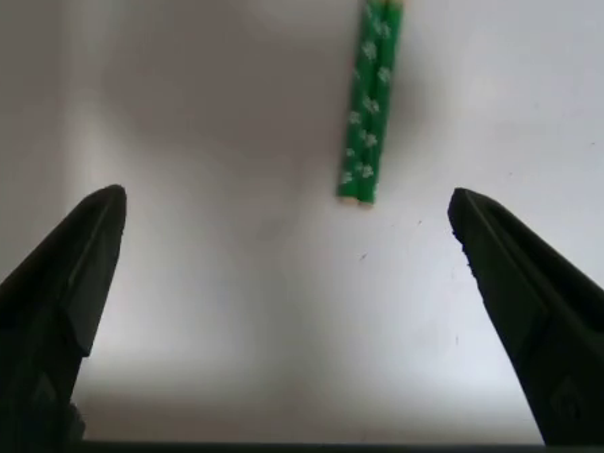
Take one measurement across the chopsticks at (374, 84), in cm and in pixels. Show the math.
True size ≈ 1.6 cm
Edges: (352, 81), (391, 87)
Size in pixels = √((391 - 352)² + (87 - 81)²) = 39 px
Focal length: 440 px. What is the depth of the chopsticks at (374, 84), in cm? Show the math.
Depth = focal length × true size / size in pixels = 440 × 1.6 / 39 = 18.1 cm
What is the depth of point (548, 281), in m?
0.09
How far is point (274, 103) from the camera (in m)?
0.18
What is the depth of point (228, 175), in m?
0.19
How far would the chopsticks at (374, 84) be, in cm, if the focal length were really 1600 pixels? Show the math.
Depth = focal length × true size / size in pixels = 1600 × 1.6 / 39 = 65.6 cm
